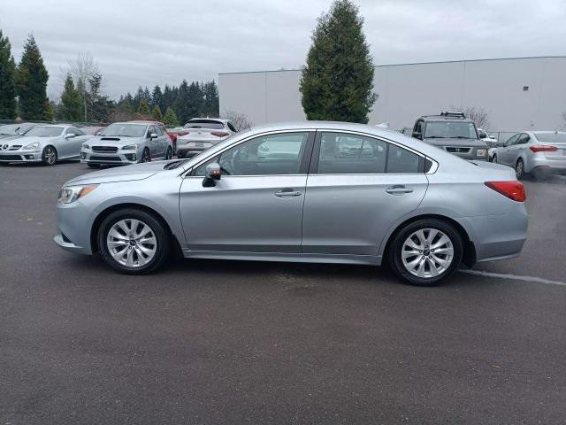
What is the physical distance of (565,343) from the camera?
399 centimetres

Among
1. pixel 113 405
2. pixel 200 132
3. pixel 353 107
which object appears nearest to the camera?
pixel 113 405

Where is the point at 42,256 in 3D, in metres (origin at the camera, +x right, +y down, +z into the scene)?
(-2.89, 0.53, 6.01)

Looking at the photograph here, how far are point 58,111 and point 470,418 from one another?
57.9m

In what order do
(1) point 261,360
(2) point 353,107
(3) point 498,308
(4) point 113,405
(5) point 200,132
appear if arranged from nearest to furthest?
(4) point 113,405 → (1) point 261,360 → (3) point 498,308 → (5) point 200,132 → (2) point 353,107

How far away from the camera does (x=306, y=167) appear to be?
5215 millimetres

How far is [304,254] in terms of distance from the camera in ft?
17.3

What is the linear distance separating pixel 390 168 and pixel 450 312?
1.57 metres

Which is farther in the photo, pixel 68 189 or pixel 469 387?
pixel 68 189

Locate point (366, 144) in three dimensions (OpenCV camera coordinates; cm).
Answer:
(88, -72, 529)

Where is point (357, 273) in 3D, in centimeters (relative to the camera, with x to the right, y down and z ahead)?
(85, 69, 567)

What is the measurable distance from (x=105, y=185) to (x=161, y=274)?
3.66ft

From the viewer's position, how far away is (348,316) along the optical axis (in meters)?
4.45

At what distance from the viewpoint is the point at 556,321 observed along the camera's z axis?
4426mm

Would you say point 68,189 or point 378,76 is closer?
point 68,189

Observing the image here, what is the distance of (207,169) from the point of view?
514 centimetres

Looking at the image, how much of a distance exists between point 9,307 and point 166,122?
217 ft

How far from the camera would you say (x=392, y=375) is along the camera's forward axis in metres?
3.46

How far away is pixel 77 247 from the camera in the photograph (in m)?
5.36

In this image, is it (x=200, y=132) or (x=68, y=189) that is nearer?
(x=68, y=189)

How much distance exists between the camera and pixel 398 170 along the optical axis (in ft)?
17.2

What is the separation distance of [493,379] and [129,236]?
371 cm

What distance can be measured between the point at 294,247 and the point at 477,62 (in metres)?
37.3
